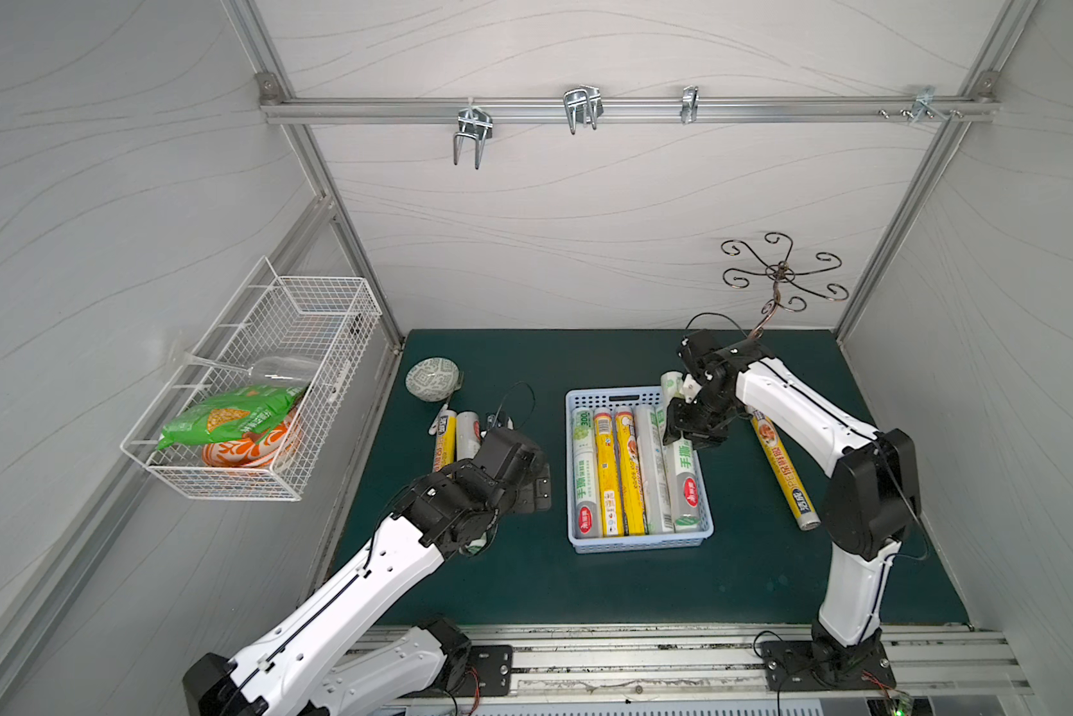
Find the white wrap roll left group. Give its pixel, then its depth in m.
(648, 437), 0.981 m
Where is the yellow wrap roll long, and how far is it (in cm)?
(607, 454), 96.3 cm
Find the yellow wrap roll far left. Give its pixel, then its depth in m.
(446, 421), 1.013 m
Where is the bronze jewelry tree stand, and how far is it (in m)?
(779, 272), 0.904 m
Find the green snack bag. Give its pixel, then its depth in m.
(246, 409), 0.559 m
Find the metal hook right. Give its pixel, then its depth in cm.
(924, 97), 78.1 cm
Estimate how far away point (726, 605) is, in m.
0.82
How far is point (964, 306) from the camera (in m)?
0.87
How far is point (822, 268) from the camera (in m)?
0.91
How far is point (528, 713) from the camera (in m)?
0.72
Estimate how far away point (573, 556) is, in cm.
86.8
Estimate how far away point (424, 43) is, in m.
0.77
